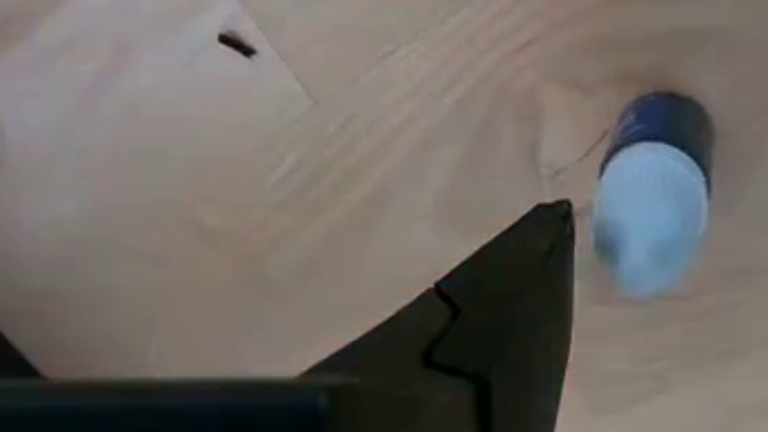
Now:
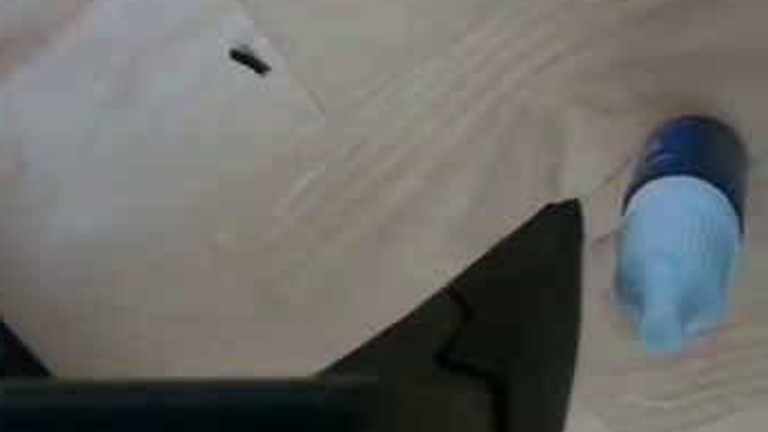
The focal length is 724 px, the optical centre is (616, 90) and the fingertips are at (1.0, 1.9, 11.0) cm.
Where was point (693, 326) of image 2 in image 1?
[666, 285]
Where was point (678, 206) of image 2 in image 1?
[650, 172]
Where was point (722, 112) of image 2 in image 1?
[691, 88]
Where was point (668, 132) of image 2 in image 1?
[641, 106]
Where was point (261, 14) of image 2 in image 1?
out of view
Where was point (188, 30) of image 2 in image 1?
[175, 14]
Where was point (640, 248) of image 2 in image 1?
[615, 211]
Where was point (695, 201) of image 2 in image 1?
[666, 167]
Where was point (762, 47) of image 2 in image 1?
[728, 26]
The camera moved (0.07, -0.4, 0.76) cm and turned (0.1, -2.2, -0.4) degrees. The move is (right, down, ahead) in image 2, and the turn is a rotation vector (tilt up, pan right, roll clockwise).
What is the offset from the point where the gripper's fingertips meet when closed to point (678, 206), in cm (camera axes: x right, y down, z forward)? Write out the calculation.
Same point in image 1: (650, 172)
Lens distortion: small
Corrected for the turn = (650, 172) rotated by (-0.1, 2.2, 0.4) degrees = (677, 174)
Shift in y = 174 - 206 = -32 px
Pixels from centre = 174 - 90 = 84 px
Depth = (focal length * move down - pixels from centre * move ahead) / shift = (724 * (-0.4) - 84 * 0.76) / (-32) = (-289.6 - 63.84) / (-32) = -353.44 / (-32) = 11.0 cm
Right of the camera = (x - centre x) * depth / focal length = (678 - 616) * 11.0 / 724 = 0.9 cm
Down from the camera = (y - centre y) * depth / focal length = (206 - 90) * 11.0 / 724 = 1.8 cm
Offset = (right, down, depth) - fingertips = (0.9, 1.8, 11.0) - (1.0, 1.9, 11.0) = (-0.1, -0.1, 0.0) cm
Between the fingers? yes
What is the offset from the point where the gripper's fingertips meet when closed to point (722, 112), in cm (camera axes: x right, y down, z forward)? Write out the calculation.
Same point in image 1: (691, 88)
Lens distortion: small
Corrected for the turn = (691, 88) rotated by (-0.1, 2.2, 0.4) degrees = (719, 90)
Shift in y = 90 - 112 = -22 px
Pixels from centre = 90 - 90 = 0 px
Depth = (focal length * move down - pixels from centre * move ahead) / shift = (724 * (-0.4) - 0 * 0.76) / (-22) = (-289.6 - 0) / (-22) = -289.6 / (-22) = 13.2 cm
Right of the camera = (x - centre x) * depth / focal length = (722 - 616) * 13.2 / 724 = 1.9 cm
Down from the camera = (y - centre y) * depth / focal length = (112 - 90) * 13.2 / 724 = 0.4 cm
Offset = (right, down, depth) - fingertips = (1.9, 0.4, 13.2) - (1.0, 1.9, 11.0) = (0.9, -1.5, 2.2) cm
Between the fingers? no
